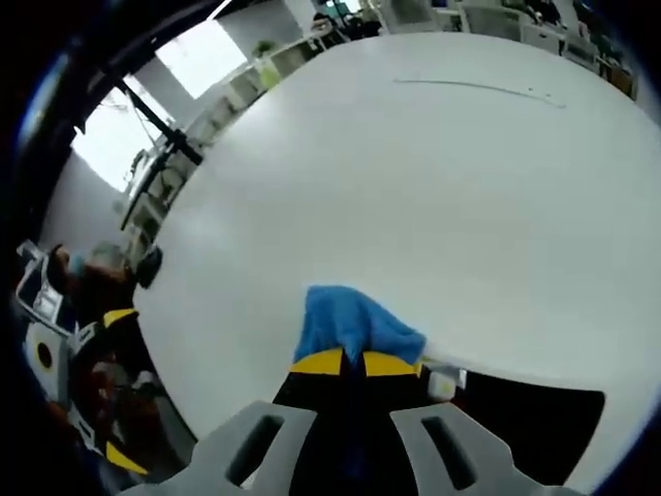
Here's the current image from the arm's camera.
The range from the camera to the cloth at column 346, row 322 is 4.6 in.
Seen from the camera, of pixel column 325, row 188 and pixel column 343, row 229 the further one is pixel column 325, row 188.
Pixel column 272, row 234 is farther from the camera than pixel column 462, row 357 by 4.2 in.
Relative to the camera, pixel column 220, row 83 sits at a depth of 122.2 in.
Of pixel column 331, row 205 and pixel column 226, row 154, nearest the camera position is pixel column 331, row 205.
